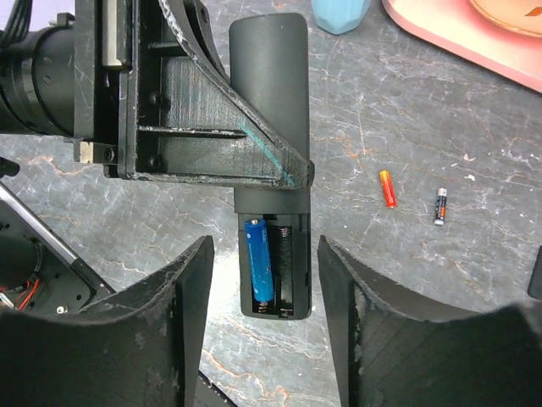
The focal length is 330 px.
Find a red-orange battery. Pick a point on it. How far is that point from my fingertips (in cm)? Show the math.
Where the fingertips would meet: pixel (264, 244), depth ≈ 14.9 cm
Red-orange battery: pixel (384, 174), depth ≈ 37.9 cm
Forward = object depth - fingertip depth = 37.9 - 14.9 = 23.0 cm
Right of the fingertips ≈ 13.5 cm
Down from the fingertips ≈ -5.2 cm
Straight-line distance = sqrt(forward^2 + right^2 + down^2) = sqrt(23.0^2 + 13.5^2 + (-5.2)^2) = 27.2 cm
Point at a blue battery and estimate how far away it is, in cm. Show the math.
Pixel: (255, 228)
Edges: (254, 220), (265, 302)
Apparent size = sqrt((265 - 254)^2 + (302 - 220)^2) = 83 px
Actual size ≈ 4.3 cm
Distance = focal length * actual size / apparent size = 330 * 4.3 / 83 = 17.1 cm
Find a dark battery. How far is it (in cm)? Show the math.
Pixel: (443, 192)
Edges: (438, 225), (442, 188)
Apparent size = sqrt((442 - 438)^2 + (225 - 188)^2) = 37 px
Actual size ≈ 4.3 cm
Distance = focal length * actual size / apparent size = 330 * 4.3 / 37 = 38.4 cm
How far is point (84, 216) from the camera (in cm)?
41.4
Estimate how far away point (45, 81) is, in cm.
16.1
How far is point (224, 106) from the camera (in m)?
0.156
